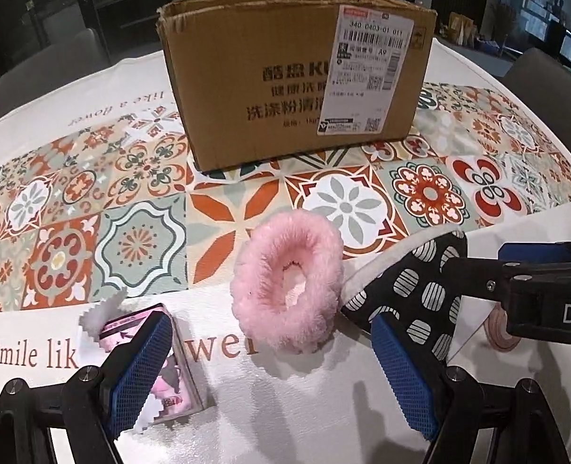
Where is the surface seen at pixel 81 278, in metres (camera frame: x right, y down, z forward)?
(-0.173, 0.039, 0.201)

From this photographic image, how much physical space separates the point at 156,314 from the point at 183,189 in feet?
0.562

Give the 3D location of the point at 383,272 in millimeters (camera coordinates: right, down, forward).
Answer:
(53, 22, 150)

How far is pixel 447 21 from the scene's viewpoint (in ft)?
5.583

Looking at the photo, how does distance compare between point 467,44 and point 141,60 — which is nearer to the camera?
point 141,60

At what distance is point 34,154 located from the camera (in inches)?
12.54

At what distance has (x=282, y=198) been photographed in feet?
0.807

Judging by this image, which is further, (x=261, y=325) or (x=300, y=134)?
(x=300, y=134)

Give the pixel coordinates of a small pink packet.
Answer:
(166, 372)

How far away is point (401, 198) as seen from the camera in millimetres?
247

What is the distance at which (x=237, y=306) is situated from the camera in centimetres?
14.6

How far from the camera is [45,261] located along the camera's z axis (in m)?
0.209

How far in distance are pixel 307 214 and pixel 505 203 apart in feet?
0.780

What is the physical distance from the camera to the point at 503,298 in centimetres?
9.2

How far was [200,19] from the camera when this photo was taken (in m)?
0.148

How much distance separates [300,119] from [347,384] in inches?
8.24

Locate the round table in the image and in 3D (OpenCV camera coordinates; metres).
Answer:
(275, 459), at (-0.004, 0.134, 0.134)

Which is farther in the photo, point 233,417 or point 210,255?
point 210,255

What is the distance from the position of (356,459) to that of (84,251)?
0.880 ft

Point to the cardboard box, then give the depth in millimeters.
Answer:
(299, 72), 203 millimeters

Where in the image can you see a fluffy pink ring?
(288, 282)
